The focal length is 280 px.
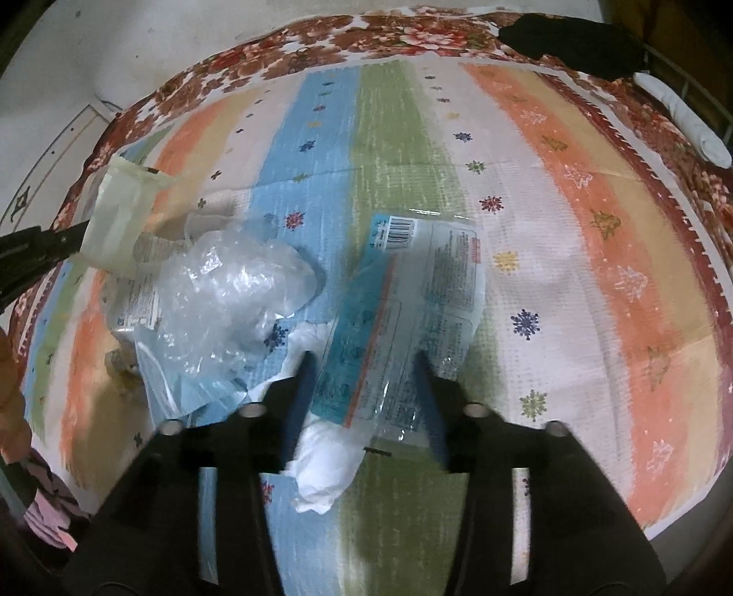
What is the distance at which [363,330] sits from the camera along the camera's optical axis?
0.647ft

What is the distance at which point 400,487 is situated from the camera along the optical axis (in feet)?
0.465

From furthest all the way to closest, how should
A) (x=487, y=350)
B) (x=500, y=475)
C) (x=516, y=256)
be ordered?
(x=516, y=256) > (x=487, y=350) > (x=500, y=475)

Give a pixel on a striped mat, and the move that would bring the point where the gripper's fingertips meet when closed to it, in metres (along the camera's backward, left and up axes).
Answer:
(572, 256), offset (-0.068, -0.183, 0.066)

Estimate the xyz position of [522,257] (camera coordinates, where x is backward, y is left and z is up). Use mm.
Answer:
(-206, -131, 27)

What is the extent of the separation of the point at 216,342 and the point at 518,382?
200 mm

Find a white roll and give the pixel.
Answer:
(687, 119)

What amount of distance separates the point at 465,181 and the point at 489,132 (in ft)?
0.369

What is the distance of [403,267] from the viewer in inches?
8.56

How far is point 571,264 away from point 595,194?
0.391ft

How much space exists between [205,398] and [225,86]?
0.798m

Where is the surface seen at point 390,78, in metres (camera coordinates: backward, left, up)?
(-0.406, -0.048, 0.386)

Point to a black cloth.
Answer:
[572, 36]

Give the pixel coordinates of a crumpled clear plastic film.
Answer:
[228, 293]

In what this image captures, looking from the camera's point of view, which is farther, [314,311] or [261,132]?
[261,132]

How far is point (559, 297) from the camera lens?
0.606ft

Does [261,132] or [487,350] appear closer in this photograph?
[487,350]

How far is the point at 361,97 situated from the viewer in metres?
0.372

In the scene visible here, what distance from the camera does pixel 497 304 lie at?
192 mm

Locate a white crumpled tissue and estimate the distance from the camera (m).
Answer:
(328,472), 0.141 m

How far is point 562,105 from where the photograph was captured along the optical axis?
1.067 ft

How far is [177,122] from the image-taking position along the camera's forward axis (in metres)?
0.526
